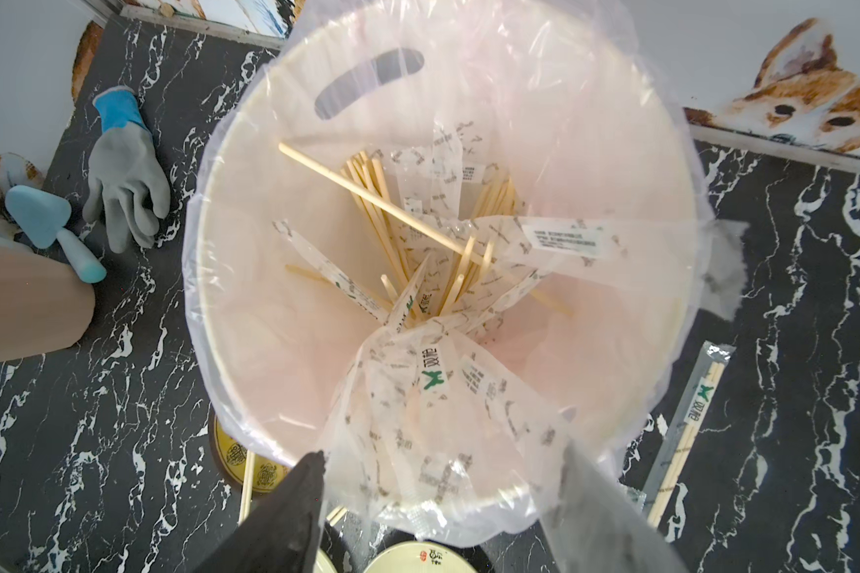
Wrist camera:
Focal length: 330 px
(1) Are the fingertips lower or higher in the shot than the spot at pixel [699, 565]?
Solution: Higher
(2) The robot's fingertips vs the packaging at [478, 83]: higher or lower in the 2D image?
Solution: Lower
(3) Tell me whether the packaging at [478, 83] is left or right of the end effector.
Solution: Right
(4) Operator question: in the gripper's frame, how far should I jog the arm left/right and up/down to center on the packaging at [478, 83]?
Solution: 0.5 in to the right; 3.8 in up
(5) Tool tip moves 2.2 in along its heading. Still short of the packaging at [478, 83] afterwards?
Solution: Yes
